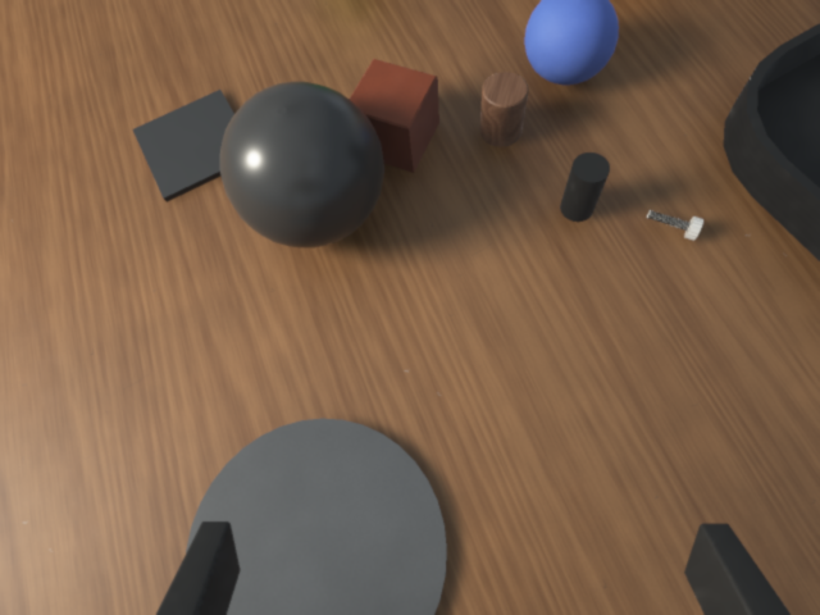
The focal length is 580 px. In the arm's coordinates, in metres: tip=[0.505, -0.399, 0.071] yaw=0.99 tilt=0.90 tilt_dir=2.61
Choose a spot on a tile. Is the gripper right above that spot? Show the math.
Tile: pixel (186, 144)
Where the gripper would land if lowered vertically: (459, 552)
Gap right in the picture ≈ -0.130 m
Gap up in the picture ≈ 0.187 m
Picture right, in the arm's axes = (cos(yaw), sin(yaw)) = (cos(0.99), sin(0.99)) = (0.549, 0.836)
Picture up, in the arm's axes = (-sin(yaw), cos(yaw)) = (-0.836, 0.549)
Move = gap right · picture right + gap up · picture up = -0.130 · (0.549, 0.836) + 0.187 · (-0.836, 0.549) = (-0.228, -0.006) m
New position = tip + move = (0.505, -0.399) + (-0.228, -0.006) = (0.277, -0.405) m
Distance to move = √((-0.228)² + (-0.006)²) = 0.228 m
Lined up (within 0.02 m)? 0.228 ≥ 0.02, so no
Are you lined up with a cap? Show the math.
Cap: pixel (584, 186)
Where the gripper would land if lowered vertically: (459, 552)
Gap right in the picture ≈ 0.055 m
Gap up in the picture ≈ 0.137 m
Picture right, in the arm's axes = (cos(yaw), sin(yaw)) = (cos(0.99), sin(0.99)) = (0.549, 0.836)
Picture up, in the arm's axes = (-sin(yaw), cos(yaw)) = (-0.836, 0.549)
Move = gap right · picture right + gap up · picture up = 0.055 · (0.549, 0.836) + 0.137 · (-0.836, 0.549) = (-0.084, 0.121) m
New position = tip + move = (0.505, -0.399) + (-0.084, 0.121) = (0.421, -0.278) m
Distance to move = √((-0.084)² + 0.121²) = 0.147 m
Lined up (within 0.02 m)? 0.147 ≥ 0.02, so no
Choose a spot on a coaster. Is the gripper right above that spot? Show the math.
Coaster: pixel (329, 524)
Where the gripper would land if lowered vertically: (459, 552)
Gap right in the picture ≈ -0.047 m
Gap up in the picture ≈ 0.010 m
Picture right, in the arm's axes = (cos(yaw), sin(yaw)) = (cos(0.99), sin(0.99)) = (0.549, 0.836)
Picture up, in the arm's axes = (-sin(yaw), cos(yaw)) = (-0.836, 0.549)
Move = gap right · picture right + gap up · picture up = -0.047 · (0.549, 0.836) + 0.010 · (-0.836, 0.549) = (-0.034, -0.034) m
New position = tip + move = (0.505, -0.399) + (-0.034, -0.034) = (0.471, -0.433) m
Distance to move = √((-0.034)² + (-0.034)²) = 0.048 m
Lined up (within 0.02 m)? 0.048 ≥ 0.02, so no
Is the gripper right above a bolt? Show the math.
Bolt: pixel (688, 227)
Where the gripper would land if lowered vertically: (459, 552)
Gap right in the picture ≈ 0.102 m
Gap up in the picture ≈ 0.128 m
Picture right, in the arm's axes = (cos(yaw), sin(yaw)) = (cos(0.99), sin(0.99)) = (0.549, 0.836)
Picture up, in the arm's axes = (-sin(yaw), cos(yaw)) = (-0.836, 0.549)
Move = gap right · picture right + gap up · picture up = 0.102 · (0.549, 0.836) + 0.128 · (-0.836, 0.549) = (-0.051, 0.156) m
New position = tip + move = (0.505, -0.399) + (-0.051, 0.156) = (0.454, -0.243) m
Distance to move = √((-0.051)² + 0.156²) = 0.164 m
Lined up (within 0.02 m)? 0.164 ≥ 0.02, so no
